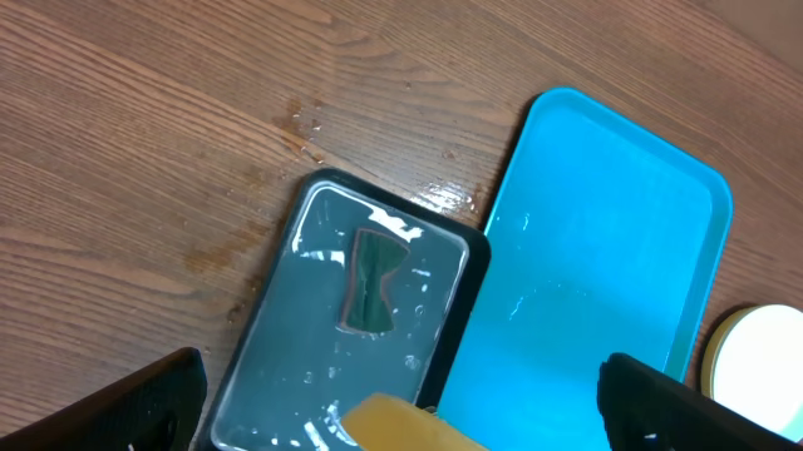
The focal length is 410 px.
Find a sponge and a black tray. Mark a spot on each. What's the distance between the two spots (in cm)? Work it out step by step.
Sponge: pixel (373, 285), depth ≈ 39.1 cm
Black tray: pixel (270, 365), depth ≈ 36.5 cm
Offset across the image ≈ 11.4 cm
Depth offset = 39.1 - 36.5 = 2.6 cm
Distance = √(offset across the image² + depth offset²) = √(11.4² + 2.6²) = 11.7 cm
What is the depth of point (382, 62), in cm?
40.3
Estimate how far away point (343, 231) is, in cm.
38.4
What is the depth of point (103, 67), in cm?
33.9
